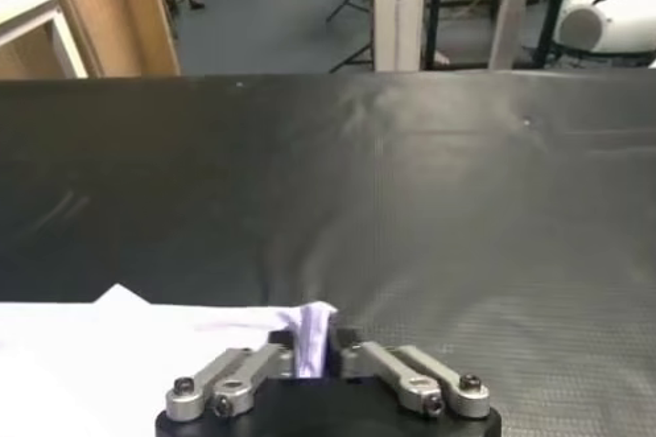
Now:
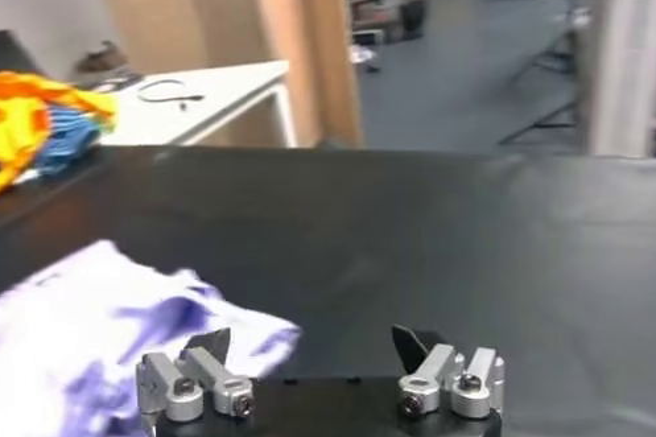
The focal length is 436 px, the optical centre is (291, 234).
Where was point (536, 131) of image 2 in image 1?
[346, 67]
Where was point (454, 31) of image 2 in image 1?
out of view
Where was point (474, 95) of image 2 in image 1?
[295, 34]
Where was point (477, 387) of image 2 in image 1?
on the gripper
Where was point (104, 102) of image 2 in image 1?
out of view
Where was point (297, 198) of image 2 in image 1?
[26, 133]
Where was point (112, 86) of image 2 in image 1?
out of view
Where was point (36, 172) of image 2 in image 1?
out of view
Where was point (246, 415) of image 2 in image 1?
on the gripper
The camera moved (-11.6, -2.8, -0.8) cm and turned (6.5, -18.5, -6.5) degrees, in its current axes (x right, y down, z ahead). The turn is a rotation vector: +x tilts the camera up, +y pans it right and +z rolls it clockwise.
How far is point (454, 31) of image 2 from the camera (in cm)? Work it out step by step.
Match in image 1: out of view, so can't triangulate
Depth ≈ 446.5 cm
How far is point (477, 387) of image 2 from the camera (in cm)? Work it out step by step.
Match in image 1: it moves with the camera, so can't triangulate
Depth ≈ 14.7 cm
